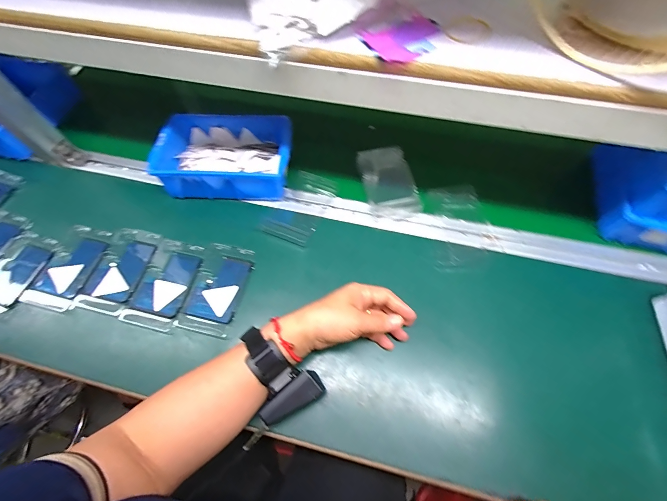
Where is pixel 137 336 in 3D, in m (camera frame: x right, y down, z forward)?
(-0.255, 0.112, 0.403)

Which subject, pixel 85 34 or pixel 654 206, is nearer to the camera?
pixel 85 34

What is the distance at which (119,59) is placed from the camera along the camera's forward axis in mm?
345

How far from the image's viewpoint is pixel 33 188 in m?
0.518

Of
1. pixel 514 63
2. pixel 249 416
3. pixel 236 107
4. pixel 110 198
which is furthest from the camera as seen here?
pixel 236 107

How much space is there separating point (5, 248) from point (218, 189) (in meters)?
0.316

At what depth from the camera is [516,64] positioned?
0.288 m

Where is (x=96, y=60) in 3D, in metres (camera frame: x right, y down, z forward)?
(-0.270, -0.217, 0.354)

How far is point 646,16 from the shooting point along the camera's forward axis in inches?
11.23

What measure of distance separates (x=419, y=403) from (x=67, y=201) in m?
0.601

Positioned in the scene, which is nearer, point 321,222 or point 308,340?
point 308,340

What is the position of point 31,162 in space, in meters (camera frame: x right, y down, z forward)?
(-0.515, -0.151, 0.531)

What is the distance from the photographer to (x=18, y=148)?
59.7cm

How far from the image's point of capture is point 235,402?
31.8cm

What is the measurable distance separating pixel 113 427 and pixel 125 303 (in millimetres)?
165

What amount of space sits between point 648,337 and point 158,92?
87.1 centimetres

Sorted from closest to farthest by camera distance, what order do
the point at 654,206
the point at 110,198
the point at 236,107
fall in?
1. the point at 654,206
2. the point at 110,198
3. the point at 236,107

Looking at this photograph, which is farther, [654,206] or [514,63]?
[654,206]

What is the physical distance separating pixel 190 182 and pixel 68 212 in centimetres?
20.8

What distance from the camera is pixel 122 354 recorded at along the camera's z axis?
399 mm

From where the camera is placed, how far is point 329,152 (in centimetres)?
78.9

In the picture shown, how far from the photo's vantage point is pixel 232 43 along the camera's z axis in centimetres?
31.3

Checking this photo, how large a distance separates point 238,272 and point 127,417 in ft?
0.652
